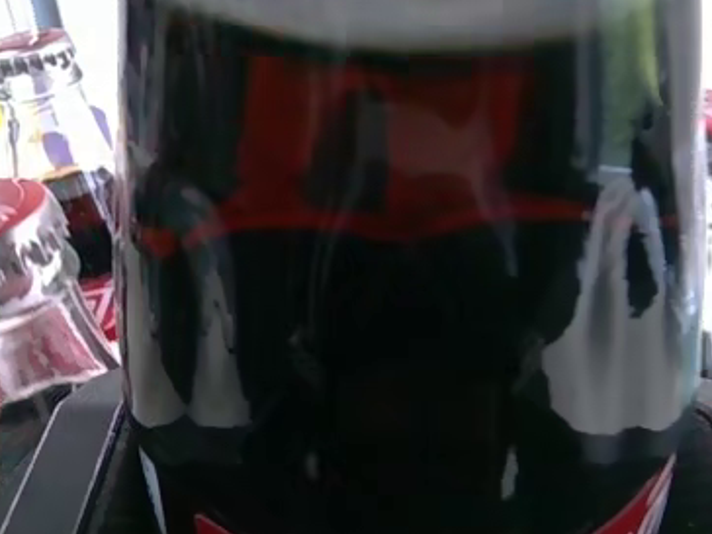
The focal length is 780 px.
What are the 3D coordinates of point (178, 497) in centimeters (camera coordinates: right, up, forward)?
(-1.5, -1.9, 6.2)

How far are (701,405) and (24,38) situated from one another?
216 millimetres

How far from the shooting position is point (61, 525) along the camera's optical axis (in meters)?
0.06

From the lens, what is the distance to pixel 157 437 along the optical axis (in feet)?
0.20

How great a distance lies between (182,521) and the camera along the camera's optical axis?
0.06 meters

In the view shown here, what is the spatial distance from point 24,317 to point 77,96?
120 mm

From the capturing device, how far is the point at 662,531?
0.07 m

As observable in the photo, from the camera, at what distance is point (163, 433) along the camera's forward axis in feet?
0.20

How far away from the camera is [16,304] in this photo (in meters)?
0.12

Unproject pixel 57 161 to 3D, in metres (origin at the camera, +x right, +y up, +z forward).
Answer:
(-0.091, 0.032, 0.232)

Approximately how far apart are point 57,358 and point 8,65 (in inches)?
4.94

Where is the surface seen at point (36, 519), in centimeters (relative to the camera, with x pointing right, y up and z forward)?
(-2.6, -2.0, 5.9)

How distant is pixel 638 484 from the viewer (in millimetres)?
61

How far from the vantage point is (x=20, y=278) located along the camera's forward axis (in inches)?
4.71

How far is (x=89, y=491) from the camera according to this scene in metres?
0.06
